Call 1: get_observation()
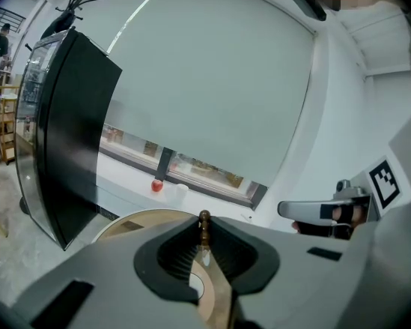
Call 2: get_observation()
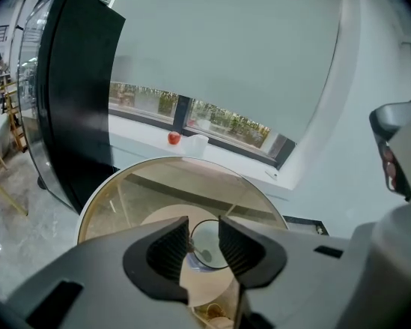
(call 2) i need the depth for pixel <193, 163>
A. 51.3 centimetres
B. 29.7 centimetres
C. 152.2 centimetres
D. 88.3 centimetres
A.
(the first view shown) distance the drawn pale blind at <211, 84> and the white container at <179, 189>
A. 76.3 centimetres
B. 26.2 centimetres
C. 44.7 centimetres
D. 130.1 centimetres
A.
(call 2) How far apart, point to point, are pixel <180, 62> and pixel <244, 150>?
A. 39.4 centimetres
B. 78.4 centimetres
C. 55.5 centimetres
B.
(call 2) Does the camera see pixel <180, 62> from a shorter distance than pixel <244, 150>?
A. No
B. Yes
B.
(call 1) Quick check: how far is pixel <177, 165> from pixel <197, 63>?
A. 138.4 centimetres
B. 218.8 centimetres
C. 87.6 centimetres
C.
